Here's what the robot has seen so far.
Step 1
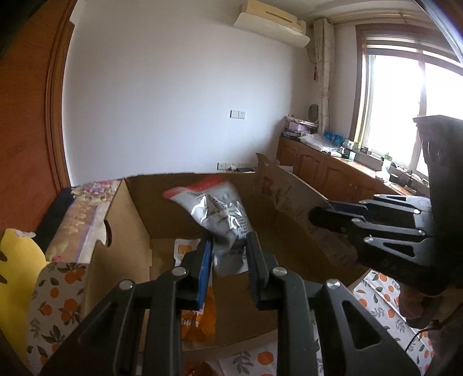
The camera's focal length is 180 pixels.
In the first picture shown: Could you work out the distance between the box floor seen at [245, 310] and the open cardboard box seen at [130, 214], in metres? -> 0.21
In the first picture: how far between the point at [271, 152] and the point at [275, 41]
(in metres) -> 1.43
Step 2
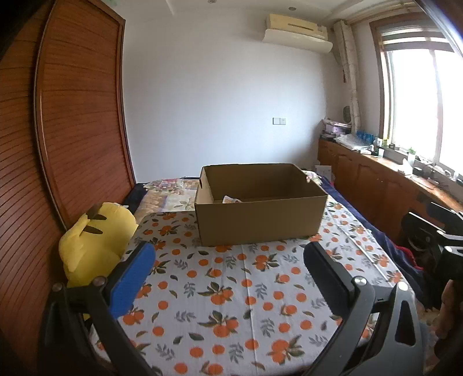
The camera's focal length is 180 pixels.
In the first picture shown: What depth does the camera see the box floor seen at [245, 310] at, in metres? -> 0.20
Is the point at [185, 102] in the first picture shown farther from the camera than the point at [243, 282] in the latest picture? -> yep
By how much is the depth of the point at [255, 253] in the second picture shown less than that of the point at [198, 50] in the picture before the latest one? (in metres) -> 0.93
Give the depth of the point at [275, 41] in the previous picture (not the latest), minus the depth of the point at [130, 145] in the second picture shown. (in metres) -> -0.49
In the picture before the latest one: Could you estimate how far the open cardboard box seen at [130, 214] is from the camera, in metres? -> 0.22
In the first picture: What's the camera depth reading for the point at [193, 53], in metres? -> 1.32
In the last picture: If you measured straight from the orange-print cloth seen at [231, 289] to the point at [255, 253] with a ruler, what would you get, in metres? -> 0.11
